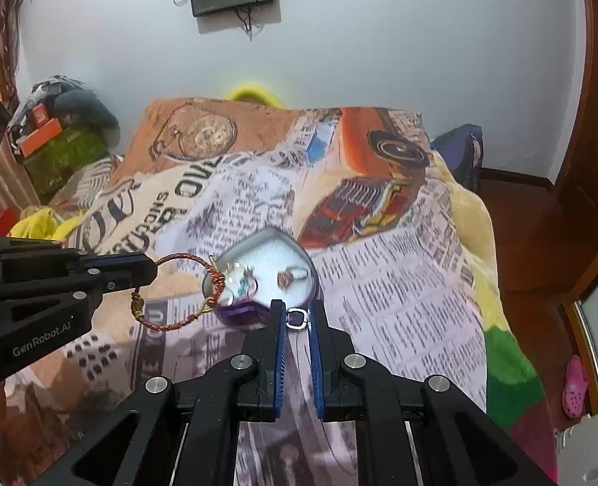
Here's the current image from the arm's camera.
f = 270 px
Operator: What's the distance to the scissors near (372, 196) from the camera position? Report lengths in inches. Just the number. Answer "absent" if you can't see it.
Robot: absent
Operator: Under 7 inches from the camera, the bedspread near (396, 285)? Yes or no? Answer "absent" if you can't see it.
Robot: No.
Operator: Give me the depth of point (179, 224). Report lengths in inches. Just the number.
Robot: 11.5
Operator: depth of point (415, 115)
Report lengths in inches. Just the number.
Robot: 24.6
